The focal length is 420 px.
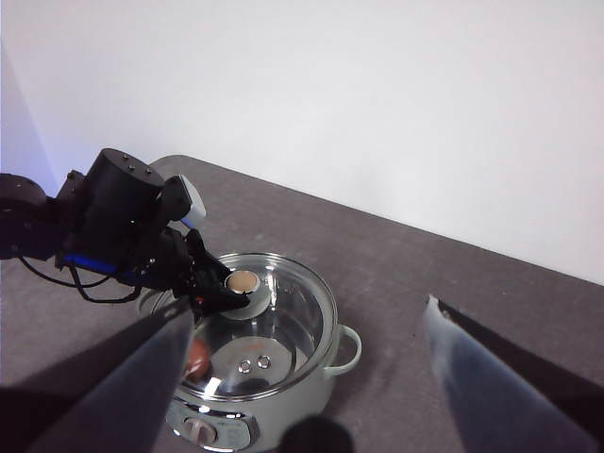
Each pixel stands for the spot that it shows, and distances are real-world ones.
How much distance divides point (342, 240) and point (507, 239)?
0.323 m

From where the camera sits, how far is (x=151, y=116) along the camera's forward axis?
3.635ft

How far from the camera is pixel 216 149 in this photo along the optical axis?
1075mm

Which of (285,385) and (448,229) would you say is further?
(448,229)

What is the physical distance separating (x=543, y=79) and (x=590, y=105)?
0.262 ft

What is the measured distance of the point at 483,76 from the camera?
27.70 inches

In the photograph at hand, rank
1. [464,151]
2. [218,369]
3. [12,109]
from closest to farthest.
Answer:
[218,369], [464,151], [12,109]

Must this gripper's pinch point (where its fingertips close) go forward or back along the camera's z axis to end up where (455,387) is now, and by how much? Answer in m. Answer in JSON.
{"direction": "back", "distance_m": 0.024}

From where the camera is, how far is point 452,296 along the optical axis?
0.762 m

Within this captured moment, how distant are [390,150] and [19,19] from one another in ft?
3.473

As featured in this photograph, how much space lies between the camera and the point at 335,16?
30.07 inches

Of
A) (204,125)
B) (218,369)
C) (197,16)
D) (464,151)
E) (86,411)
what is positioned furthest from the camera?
(204,125)

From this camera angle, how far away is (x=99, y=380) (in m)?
0.080

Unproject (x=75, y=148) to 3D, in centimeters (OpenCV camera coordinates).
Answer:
(-73.1, -24.0, 133.9)

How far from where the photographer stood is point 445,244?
0.880m

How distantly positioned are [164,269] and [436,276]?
53.2 cm

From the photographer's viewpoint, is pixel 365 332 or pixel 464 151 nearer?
pixel 365 332

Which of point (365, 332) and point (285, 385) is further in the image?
point (365, 332)

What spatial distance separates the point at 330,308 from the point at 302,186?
0.503 m

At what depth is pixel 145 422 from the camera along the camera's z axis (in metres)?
0.099

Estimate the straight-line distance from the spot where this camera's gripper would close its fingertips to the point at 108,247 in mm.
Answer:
325

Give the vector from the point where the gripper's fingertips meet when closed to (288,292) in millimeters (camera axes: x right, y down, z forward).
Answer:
(-30, 70, 475)

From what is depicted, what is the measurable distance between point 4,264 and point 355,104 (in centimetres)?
73.0

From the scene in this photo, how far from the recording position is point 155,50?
985 mm

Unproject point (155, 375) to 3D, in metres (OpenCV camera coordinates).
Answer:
(-0.037, 0.036, 0.102)

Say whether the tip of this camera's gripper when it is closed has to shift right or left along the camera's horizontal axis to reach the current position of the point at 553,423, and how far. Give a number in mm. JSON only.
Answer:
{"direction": "right", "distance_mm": 43}

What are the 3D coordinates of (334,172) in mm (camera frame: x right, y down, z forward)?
(56, -118, 948)
